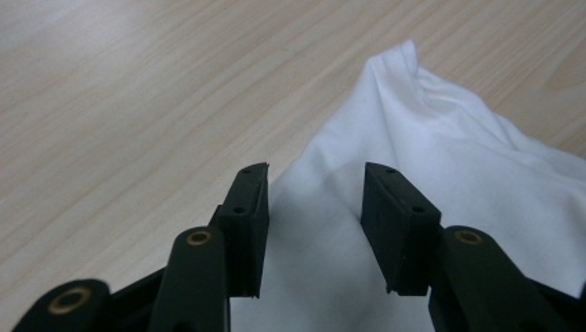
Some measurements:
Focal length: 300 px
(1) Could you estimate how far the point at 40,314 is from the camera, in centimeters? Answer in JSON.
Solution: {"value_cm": 5.1}
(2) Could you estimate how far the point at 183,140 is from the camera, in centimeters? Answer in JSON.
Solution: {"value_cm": 15.5}
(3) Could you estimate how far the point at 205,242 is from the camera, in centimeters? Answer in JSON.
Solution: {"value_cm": 6.8}
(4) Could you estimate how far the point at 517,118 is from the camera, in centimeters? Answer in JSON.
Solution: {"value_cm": 15.2}
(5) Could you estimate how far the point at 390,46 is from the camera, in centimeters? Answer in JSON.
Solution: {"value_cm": 16.8}
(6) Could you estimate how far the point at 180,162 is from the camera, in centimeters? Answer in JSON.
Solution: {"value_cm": 15.2}
